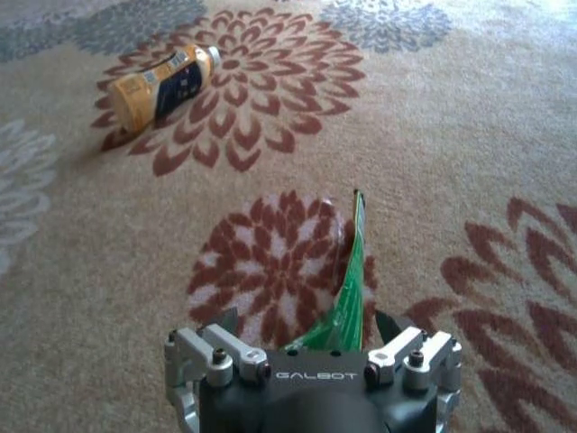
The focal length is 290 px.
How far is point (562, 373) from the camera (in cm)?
26.1
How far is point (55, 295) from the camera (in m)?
0.333
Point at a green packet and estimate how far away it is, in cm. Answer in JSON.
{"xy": [337, 331], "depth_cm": 22.9}
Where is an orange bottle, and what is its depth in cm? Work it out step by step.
Position in the image: (145, 95)
Edge pixels: (115, 112), (220, 59)
Span in pixels = √((220 - 115)² + (112 - 59)²) = 118 px
Physical span ≈ 21.4 cm
Distance = focal length × physical span / span in pixels = 290 × 21.4 / 118 = 52.6 cm
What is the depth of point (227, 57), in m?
0.662
